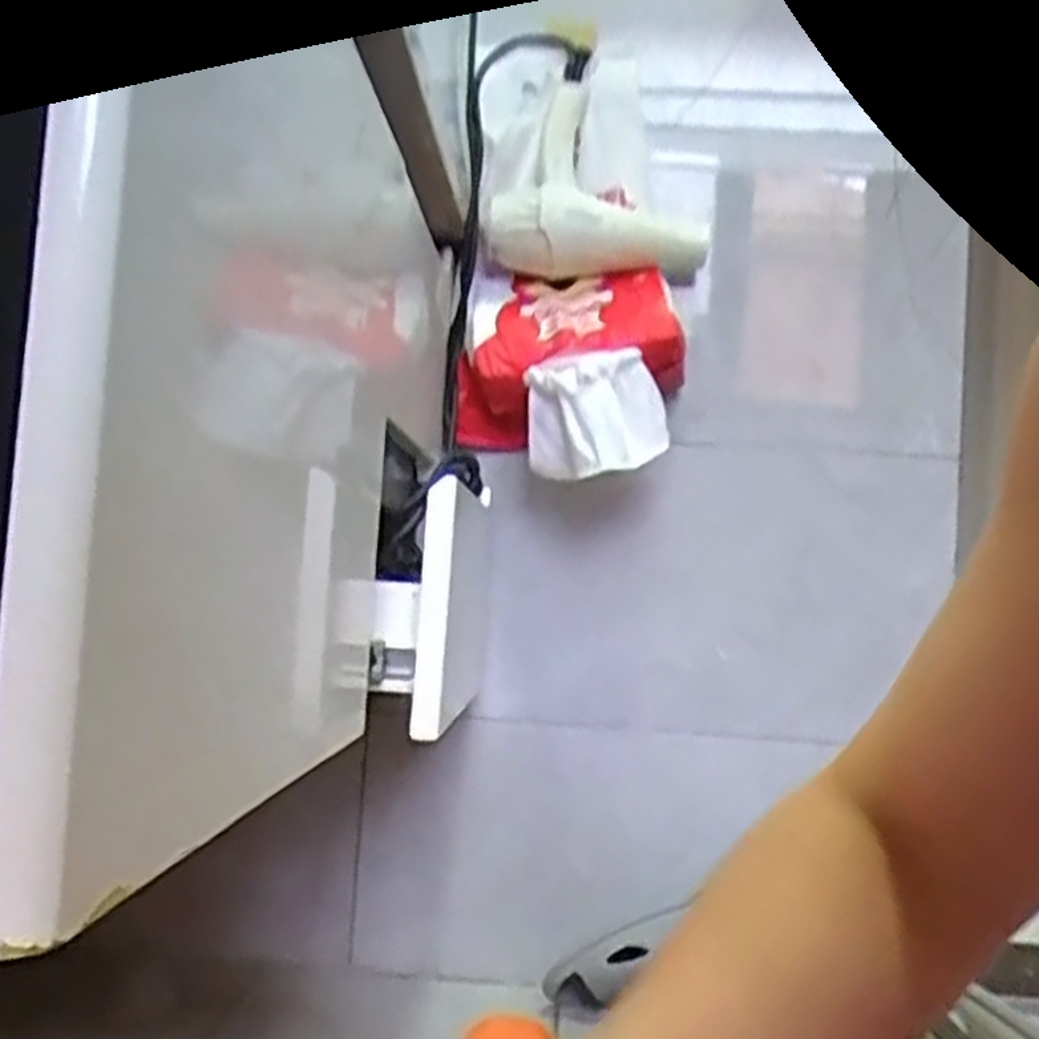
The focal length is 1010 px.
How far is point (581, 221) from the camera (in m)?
1.083
